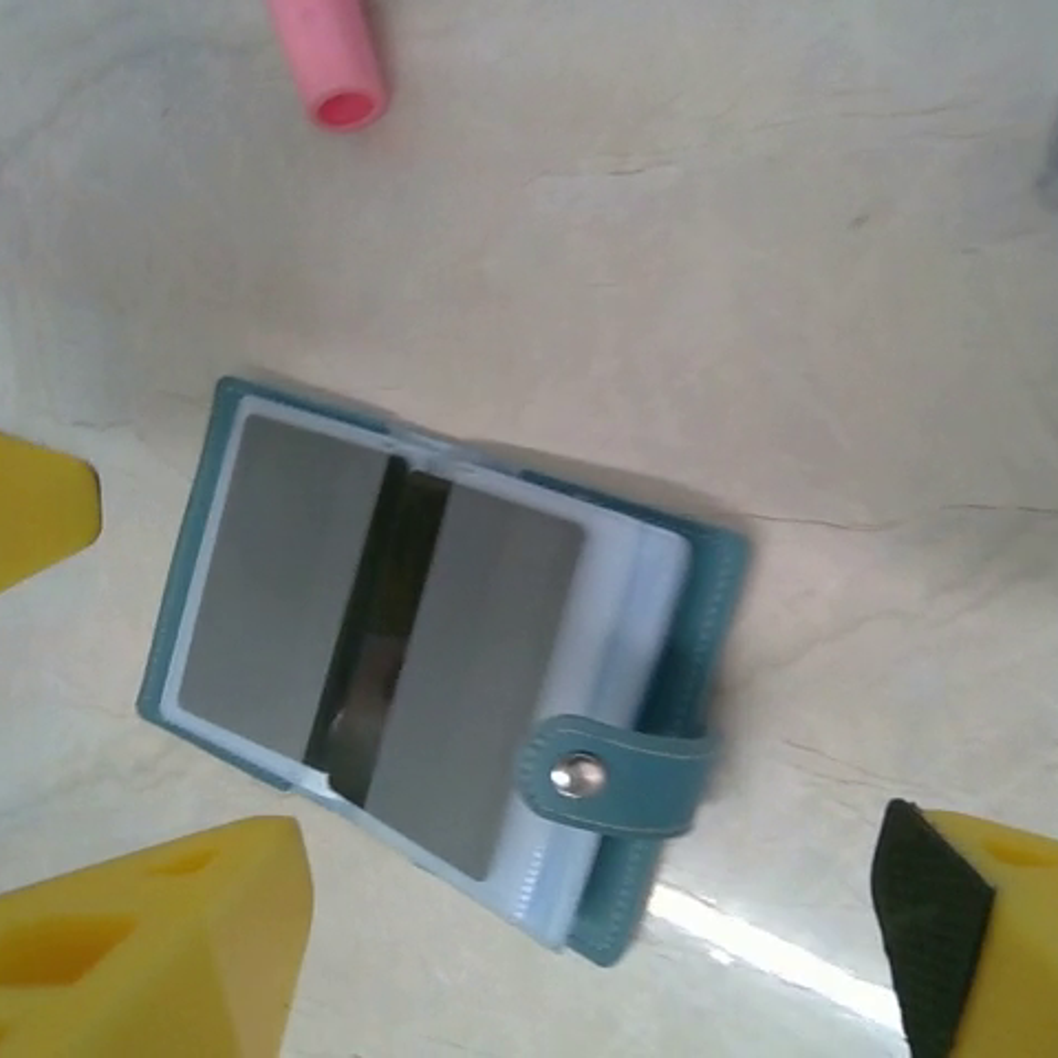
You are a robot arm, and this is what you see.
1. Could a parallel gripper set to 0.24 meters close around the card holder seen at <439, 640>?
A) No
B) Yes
B
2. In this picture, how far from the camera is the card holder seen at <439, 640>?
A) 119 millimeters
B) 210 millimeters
B
